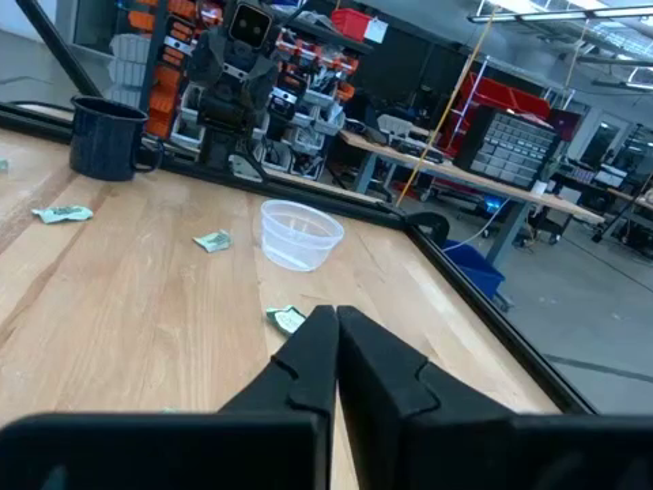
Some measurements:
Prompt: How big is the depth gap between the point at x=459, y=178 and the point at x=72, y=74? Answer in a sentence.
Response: Along the optical axis, the point at x=459, y=178 is offset behind the point at x=72, y=74 by 6 feet.

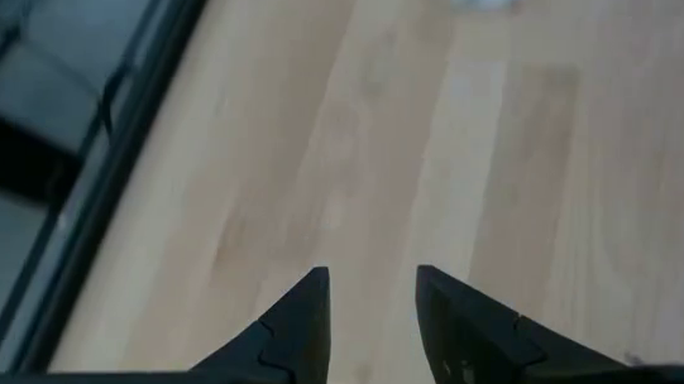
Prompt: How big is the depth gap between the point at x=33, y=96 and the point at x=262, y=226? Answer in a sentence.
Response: Along the optical axis, the point at x=33, y=96 is offset behind the point at x=262, y=226 by 5 feet.

